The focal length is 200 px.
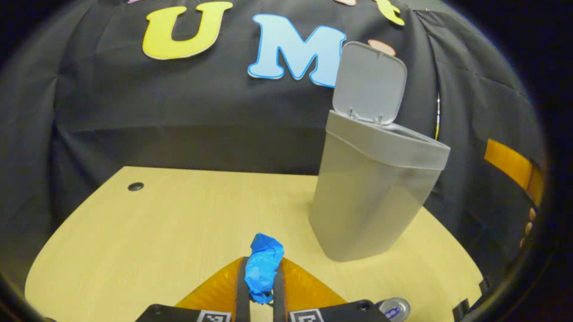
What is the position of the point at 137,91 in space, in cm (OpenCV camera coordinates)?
(-50.9, -30.0, 49.1)

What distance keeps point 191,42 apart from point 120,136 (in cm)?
48.1

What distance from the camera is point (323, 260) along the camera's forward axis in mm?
367

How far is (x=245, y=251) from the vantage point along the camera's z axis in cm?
36.4

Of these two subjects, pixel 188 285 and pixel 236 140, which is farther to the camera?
pixel 236 140

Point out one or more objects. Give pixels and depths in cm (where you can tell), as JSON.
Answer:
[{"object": "black cloth wall", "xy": [186, 117], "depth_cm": 57.5}, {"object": "blue crumpled paper", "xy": [263, 266]}, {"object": "grey garbage bin", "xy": [372, 195], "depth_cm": 27.1}, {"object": "wooden desktop", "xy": [174, 231], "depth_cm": 37.2}]

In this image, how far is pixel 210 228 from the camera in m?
0.412

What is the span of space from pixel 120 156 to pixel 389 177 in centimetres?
86.4

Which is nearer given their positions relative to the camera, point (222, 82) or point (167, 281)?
point (167, 281)

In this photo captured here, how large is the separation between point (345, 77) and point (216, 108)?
42.6cm

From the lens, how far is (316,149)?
752 millimetres

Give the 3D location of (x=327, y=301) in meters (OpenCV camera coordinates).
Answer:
(0.024, 0.078, 0.070)

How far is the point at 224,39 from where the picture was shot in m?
0.506

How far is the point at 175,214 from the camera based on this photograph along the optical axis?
1.411 feet

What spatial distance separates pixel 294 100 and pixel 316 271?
23.27 inches

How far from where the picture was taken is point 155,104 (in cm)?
52.8

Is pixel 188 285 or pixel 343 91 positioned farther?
pixel 343 91

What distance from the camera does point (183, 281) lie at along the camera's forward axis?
0.249 m
